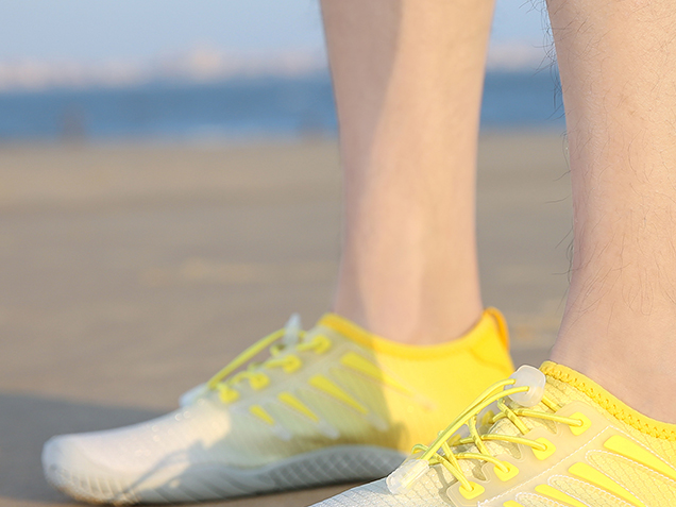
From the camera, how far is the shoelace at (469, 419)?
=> approximately 77.5 centimetres
